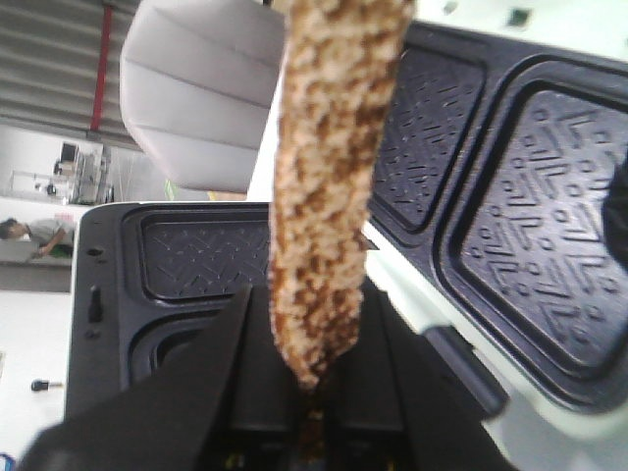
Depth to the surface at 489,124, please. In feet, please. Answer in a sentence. From the lens, the surface at 489,124 is about 0.9 feet away.
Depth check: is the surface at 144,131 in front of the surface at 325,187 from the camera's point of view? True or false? False.
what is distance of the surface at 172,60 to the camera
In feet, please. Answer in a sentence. Along the camera's viewing axis, the surface at 172,60 is 3.9 feet out.
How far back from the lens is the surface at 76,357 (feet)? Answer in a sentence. From the viewpoint of this photo, the surface at 76,357 is 0.7 feet away.
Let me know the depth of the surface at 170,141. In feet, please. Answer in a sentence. The surface at 170,141 lies at roughly 4.0 feet from the camera.
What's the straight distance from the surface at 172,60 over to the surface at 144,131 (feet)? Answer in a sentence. distance from the surface at 172,60 to the surface at 144,131 is roughly 0.6 feet
